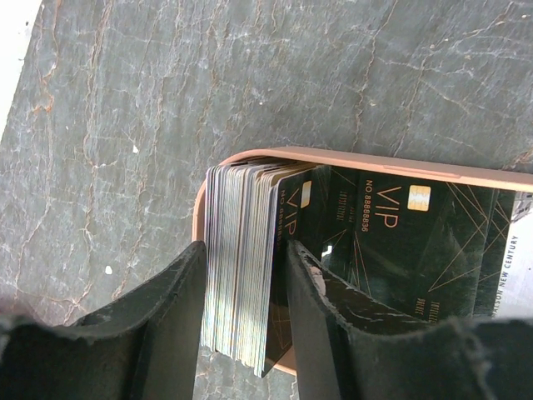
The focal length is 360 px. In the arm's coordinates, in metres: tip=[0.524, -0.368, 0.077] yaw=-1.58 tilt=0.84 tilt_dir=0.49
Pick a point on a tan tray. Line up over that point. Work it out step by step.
Tan tray: at (500, 179)
Where the gripper would land: (245, 246)
Offset right in the image ≈ 0.090 m
Offset up in the image ≈ 0.028 m
Image right, in the arm's axes = (cos(yaw), sin(yaw)) = (cos(-1.58), sin(-1.58)) = (-0.009, -1.000)
Image up, in the arm's axes = (-sin(yaw), cos(yaw)) = (1.000, -0.009)
Move = offset right × image right + offset up × image up = 0.090 × (-0.009, -1.000) + 0.028 × (1.000, -0.009) = (0.027, -0.090) m
New position = tip + move = (0.524, -0.368) + (0.027, -0.090) = (0.551, -0.458) m
Length of the move = √(0.027² + (-0.090)²) = 0.094 m
Lined up before the move (within 0.02 m)? 0.094 ≥ 0.02, so no
